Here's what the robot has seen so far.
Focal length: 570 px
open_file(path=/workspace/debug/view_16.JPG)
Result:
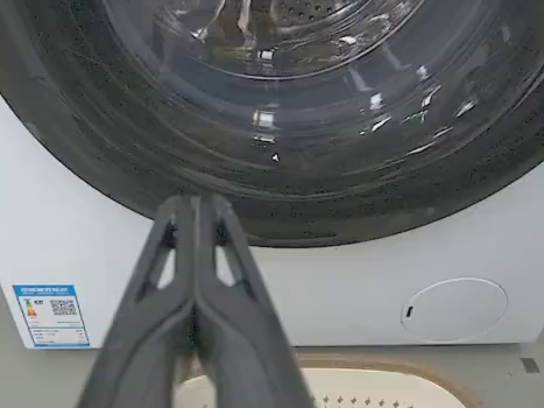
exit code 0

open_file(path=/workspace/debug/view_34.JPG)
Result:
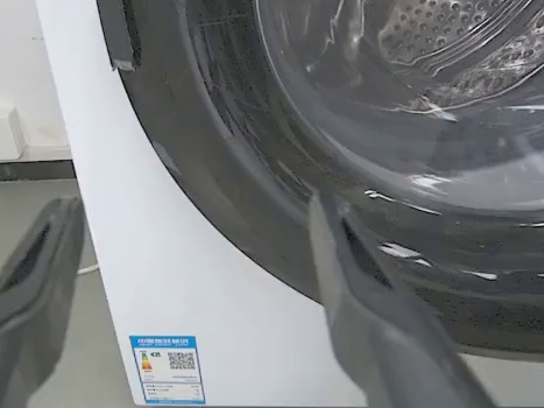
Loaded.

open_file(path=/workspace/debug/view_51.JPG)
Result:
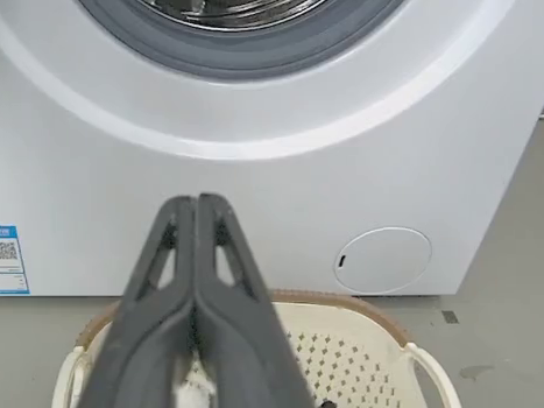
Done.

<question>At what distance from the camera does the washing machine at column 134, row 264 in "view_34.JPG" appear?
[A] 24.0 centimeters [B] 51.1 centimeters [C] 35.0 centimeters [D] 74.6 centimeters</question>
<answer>[B]</answer>
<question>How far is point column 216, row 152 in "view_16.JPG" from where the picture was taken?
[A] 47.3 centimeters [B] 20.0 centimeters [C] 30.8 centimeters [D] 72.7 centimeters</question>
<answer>[A]</answer>
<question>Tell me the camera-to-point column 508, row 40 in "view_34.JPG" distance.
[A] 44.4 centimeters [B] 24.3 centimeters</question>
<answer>[A]</answer>
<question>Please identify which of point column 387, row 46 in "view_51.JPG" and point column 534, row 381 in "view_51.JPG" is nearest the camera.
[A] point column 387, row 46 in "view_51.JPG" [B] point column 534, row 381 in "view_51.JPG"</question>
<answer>[A]</answer>
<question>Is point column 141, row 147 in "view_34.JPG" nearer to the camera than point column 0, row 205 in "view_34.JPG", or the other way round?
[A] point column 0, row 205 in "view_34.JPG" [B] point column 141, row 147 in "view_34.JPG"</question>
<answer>[B]</answer>
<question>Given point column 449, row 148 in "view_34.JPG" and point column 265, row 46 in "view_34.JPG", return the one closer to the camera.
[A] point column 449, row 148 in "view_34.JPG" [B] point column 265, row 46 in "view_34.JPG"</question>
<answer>[B]</answer>
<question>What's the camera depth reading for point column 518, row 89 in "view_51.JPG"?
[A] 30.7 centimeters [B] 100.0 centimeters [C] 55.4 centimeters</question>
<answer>[C]</answer>
